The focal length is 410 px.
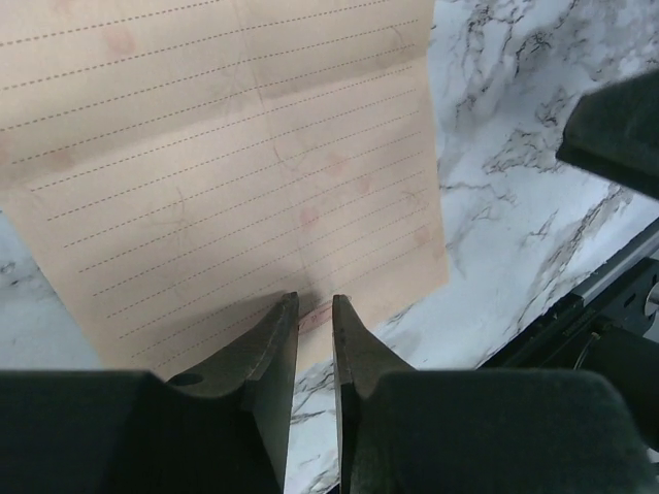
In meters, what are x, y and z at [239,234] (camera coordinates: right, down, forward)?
(-0.030, -0.004, 0.135)

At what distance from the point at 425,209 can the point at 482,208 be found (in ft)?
0.124

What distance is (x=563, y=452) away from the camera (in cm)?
3.0

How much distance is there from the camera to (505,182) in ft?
0.655

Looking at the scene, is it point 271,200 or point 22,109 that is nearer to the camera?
point 22,109

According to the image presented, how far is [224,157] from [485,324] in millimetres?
171

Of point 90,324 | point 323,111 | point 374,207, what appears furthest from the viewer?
point 374,207

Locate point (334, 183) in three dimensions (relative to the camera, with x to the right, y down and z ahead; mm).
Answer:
(2, -23, 149)

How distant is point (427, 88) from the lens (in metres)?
0.159

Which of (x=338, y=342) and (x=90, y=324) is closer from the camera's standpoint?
(x=338, y=342)

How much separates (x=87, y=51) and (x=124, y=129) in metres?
0.020

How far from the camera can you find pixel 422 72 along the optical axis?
156mm

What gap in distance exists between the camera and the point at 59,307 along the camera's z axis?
0.113 metres

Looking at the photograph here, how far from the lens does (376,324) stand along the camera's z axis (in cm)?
18.1

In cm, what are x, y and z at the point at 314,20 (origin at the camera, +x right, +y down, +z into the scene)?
(-0.5, -7.2, 12.8)

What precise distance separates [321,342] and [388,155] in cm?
8.0

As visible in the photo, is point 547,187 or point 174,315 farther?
point 547,187

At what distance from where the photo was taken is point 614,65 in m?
0.220

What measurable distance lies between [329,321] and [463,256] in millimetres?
78

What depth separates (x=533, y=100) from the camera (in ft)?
0.634

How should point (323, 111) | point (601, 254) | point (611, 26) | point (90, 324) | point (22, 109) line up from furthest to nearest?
point (601, 254), point (611, 26), point (323, 111), point (90, 324), point (22, 109)

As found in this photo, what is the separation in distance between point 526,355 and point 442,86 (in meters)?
0.183

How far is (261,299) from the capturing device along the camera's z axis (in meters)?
0.147
